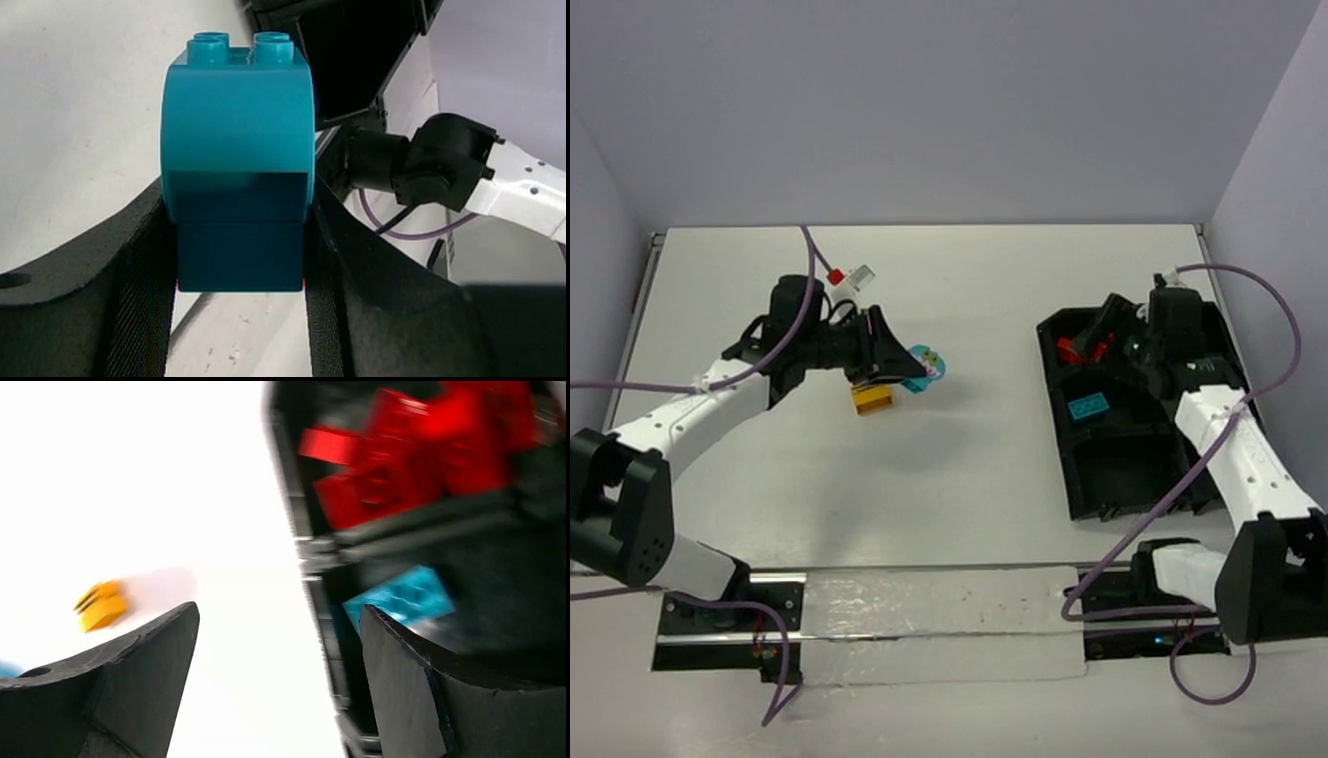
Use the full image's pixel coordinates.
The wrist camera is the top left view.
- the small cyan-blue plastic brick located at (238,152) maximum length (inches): 2
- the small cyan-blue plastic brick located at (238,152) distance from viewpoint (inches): 4
